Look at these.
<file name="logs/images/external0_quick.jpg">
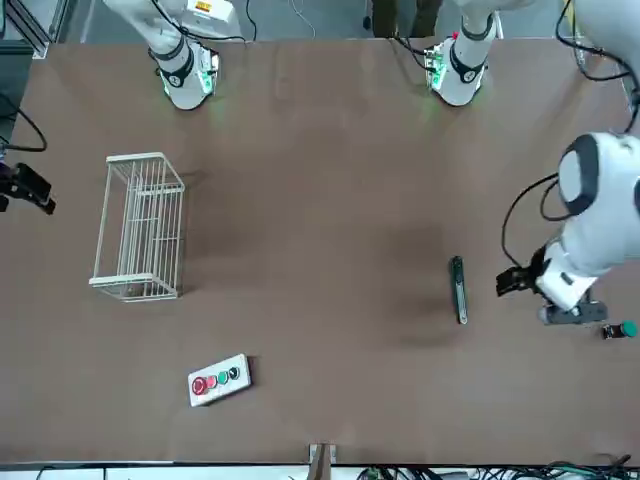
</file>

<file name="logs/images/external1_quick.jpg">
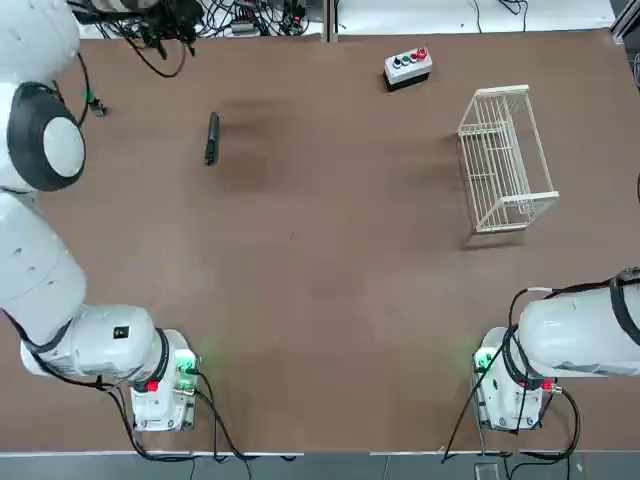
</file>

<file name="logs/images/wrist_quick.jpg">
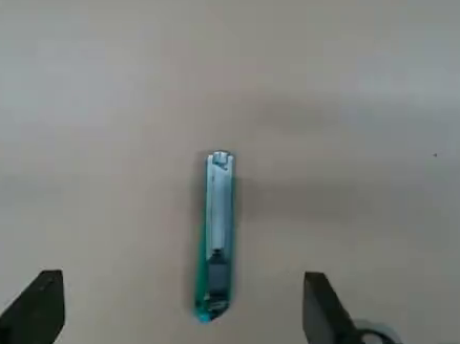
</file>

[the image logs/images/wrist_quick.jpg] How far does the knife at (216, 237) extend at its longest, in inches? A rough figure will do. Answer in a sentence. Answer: The estimated length of the knife at (216, 237) is 7 inches.
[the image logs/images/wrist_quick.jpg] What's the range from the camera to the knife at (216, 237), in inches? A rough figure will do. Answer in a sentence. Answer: The image puts the knife at (216, 237) at a depth of 15 inches.
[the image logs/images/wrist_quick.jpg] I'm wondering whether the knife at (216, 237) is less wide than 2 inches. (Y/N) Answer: Y.
